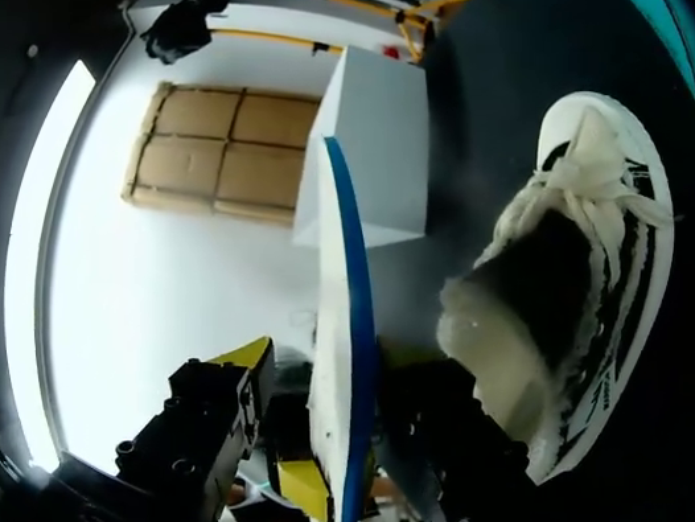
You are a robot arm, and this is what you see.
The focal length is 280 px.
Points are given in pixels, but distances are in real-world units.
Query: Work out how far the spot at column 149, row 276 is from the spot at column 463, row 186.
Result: 1.61 metres
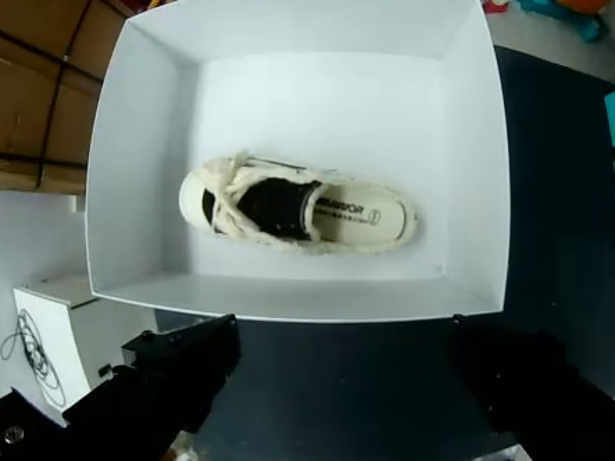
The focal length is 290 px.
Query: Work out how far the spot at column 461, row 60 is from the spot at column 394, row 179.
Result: 0.16 metres
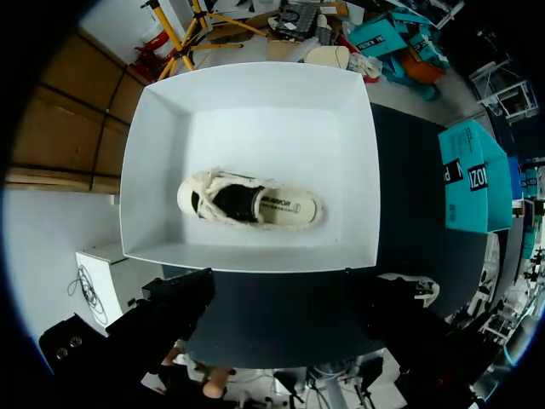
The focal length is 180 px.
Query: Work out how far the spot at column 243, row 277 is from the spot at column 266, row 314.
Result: 0.10 metres
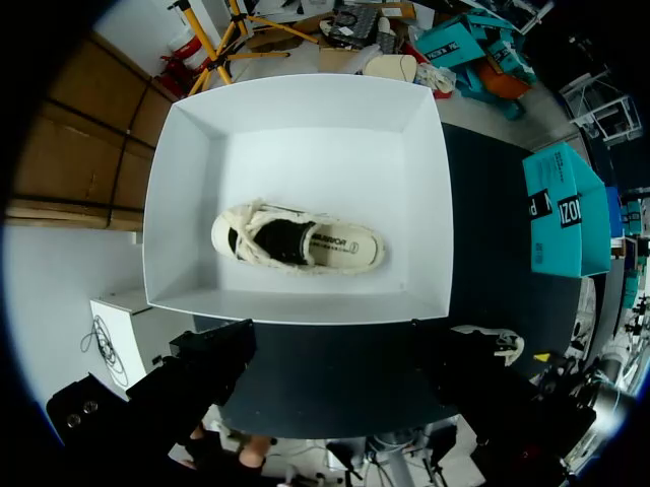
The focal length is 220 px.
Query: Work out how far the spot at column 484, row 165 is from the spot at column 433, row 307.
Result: 0.34 metres
